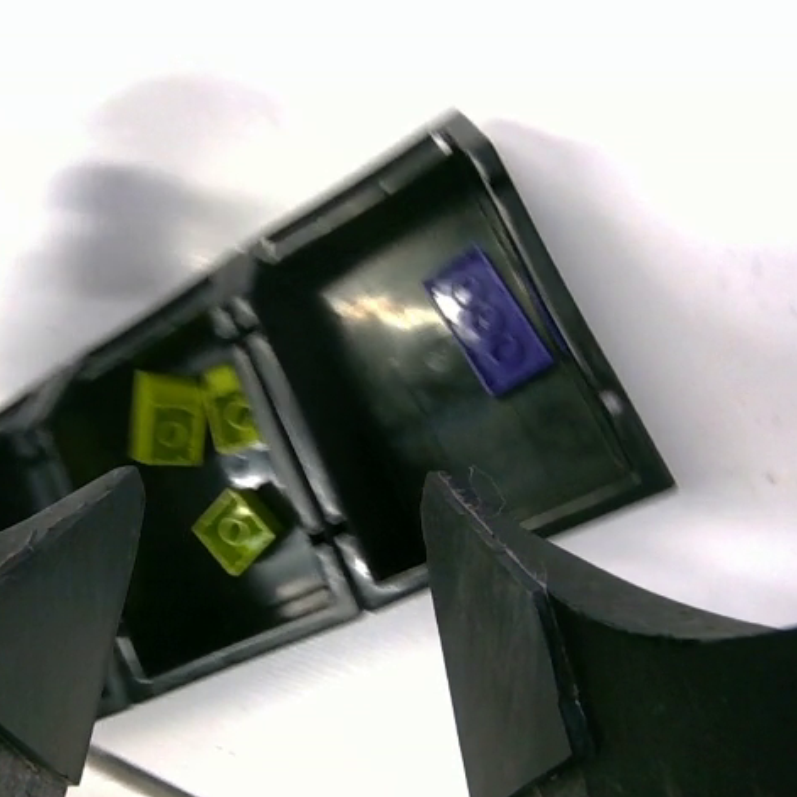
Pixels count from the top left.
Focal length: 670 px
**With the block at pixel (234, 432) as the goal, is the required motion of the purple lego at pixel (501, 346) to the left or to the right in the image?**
left

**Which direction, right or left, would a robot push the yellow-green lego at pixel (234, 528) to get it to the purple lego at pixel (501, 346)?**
right

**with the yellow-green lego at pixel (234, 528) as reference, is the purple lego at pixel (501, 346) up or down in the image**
up

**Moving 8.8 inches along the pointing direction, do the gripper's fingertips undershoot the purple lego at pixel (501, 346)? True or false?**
False.

